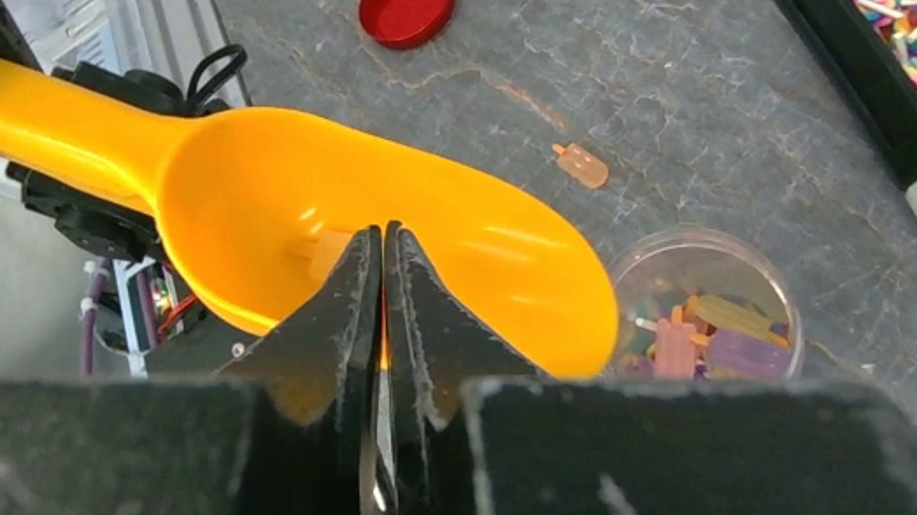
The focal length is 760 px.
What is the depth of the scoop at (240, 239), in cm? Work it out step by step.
Actual size ~ 5.8 cm
Opposite edges: (224, 320), (268, 107)
Apparent size = sqrt((268 - 224)**2 + (320 - 107)**2) = 217 px
Depth = focal length * actual size / apparent size = 760 * 5.8 / 217 = 20.3 cm
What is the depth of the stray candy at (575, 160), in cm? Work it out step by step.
Actual size ~ 3.1 cm
Opposite edges: (555, 146), (603, 181)
Apparent size = sqrt((603 - 555)**2 + (181 - 146)**2) = 59 px
Depth = focal length * actual size / apparent size = 760 * 3.1 / 59 = 39.9 cm
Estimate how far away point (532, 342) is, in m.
0.187
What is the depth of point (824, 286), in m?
0.330
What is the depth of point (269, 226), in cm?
20.2
